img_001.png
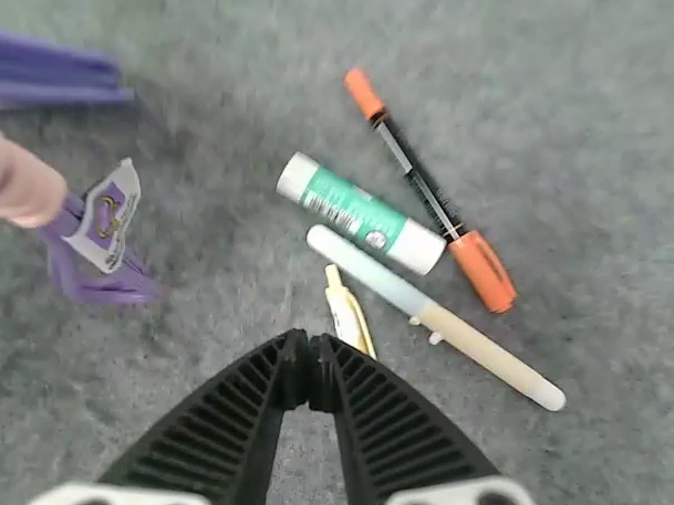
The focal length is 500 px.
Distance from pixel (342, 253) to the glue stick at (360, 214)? About 2 centimetres.
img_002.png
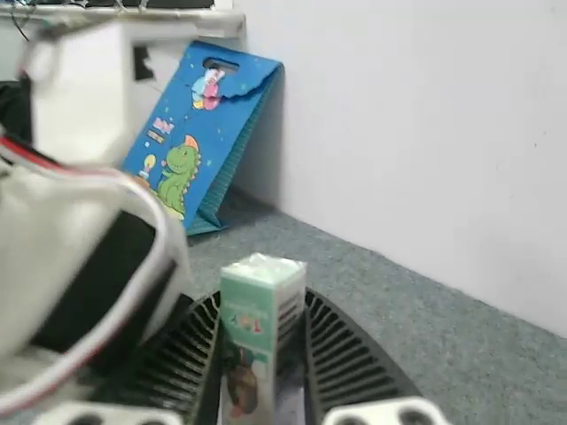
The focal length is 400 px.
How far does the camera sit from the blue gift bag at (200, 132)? About 58 centimetres.
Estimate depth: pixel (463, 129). About 40 centimetres.
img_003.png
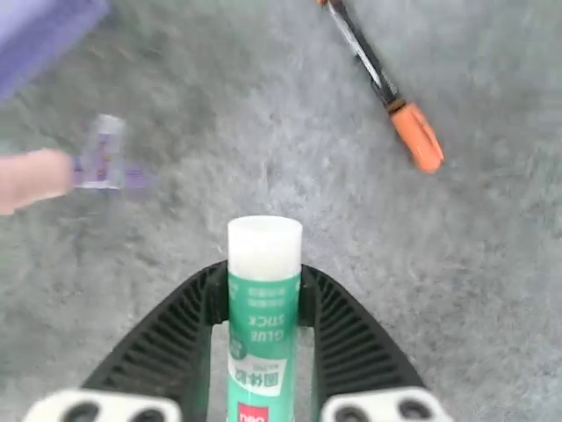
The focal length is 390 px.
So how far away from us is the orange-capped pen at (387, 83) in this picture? About 23 centimetres.
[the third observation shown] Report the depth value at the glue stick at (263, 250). About 11 centimetres.
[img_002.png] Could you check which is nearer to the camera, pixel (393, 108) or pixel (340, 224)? Pixel (393, 108).
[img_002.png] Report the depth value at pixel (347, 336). About 10 centimetres.
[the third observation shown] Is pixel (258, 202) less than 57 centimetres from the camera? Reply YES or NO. YES.
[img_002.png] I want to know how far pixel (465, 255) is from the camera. About 44 centimetres.
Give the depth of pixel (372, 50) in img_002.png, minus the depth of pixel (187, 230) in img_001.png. 20 centimetres.
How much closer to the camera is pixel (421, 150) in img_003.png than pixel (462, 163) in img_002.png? 17 centimetres.
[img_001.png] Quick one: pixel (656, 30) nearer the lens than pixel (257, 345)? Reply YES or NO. NO.
